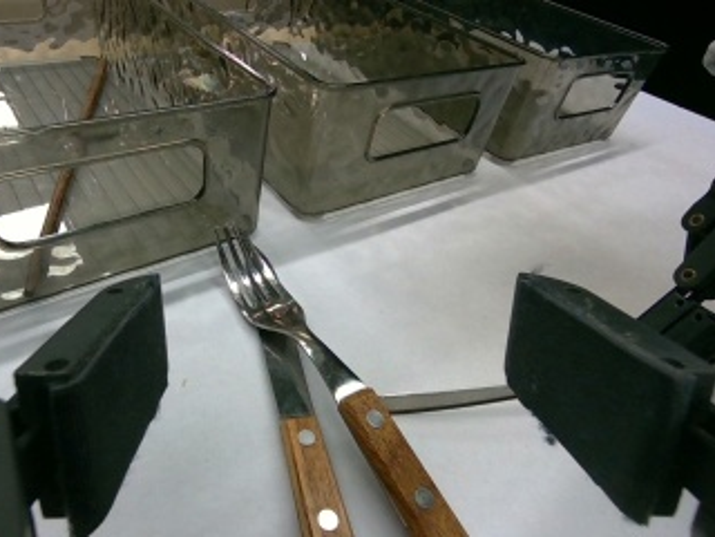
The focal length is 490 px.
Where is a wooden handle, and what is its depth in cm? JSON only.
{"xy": [430, 517], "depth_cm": 14.1}
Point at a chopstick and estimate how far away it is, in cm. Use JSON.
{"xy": [63, 191], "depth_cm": 25.0}
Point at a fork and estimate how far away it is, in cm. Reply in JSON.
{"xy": [271, 309], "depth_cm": 21.2}
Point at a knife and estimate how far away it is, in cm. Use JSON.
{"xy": [318, 497], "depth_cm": 14.7}
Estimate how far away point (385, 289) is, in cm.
23.7
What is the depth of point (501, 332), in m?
0.226
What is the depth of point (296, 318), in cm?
20.7
